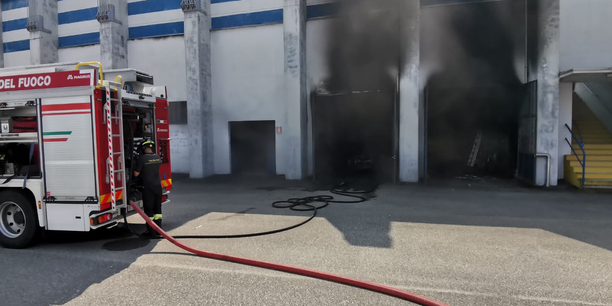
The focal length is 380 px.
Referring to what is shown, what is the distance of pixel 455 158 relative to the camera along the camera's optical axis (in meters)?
15.6

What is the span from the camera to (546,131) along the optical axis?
37.4 feet

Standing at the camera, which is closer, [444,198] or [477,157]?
[444,198]

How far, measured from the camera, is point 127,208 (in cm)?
594

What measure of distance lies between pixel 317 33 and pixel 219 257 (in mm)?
10610

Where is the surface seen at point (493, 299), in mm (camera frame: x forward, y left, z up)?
(3868, -1871, -1474)

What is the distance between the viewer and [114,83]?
18.5ft

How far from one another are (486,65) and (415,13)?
9.55 feet

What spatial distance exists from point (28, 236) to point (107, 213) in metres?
1.27

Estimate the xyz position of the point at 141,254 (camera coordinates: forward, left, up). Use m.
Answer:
(5.29, 2.36, -1.45)

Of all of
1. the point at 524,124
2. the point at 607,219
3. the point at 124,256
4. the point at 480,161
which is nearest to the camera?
the point at 124,256

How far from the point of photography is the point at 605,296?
13.1ft

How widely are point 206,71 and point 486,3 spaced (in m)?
10.1

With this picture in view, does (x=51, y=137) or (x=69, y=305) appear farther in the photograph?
(x=51, y=137)

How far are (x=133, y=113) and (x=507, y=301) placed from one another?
20.2 ft

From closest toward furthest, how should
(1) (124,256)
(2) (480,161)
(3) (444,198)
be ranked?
1. (1) (124,256)
2. (3) (444,198)
3. (2) (480,161)

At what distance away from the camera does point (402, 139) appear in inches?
491

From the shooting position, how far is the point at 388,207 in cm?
868

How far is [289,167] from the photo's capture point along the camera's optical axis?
43.8ft

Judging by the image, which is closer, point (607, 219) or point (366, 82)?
point (607, 219)

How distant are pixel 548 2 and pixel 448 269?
1002 cm

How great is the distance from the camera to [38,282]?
4.28m

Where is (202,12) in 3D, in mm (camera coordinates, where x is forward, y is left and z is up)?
(14214, 3965, 5359)
